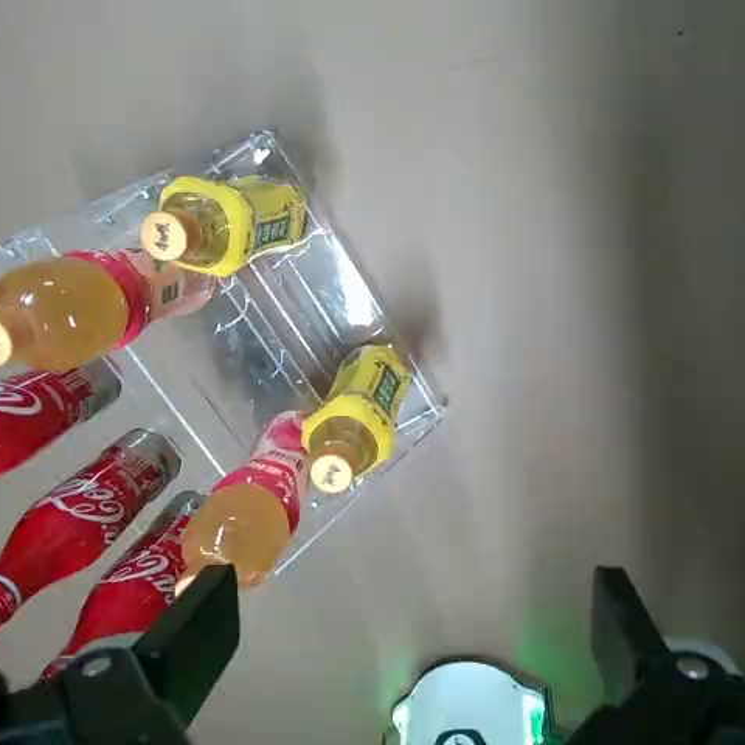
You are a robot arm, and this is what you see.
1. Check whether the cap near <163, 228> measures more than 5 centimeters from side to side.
No.
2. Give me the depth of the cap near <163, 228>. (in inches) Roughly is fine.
About 14 inches from the camera.
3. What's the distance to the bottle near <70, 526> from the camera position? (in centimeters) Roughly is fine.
It's 36 centimeters away.
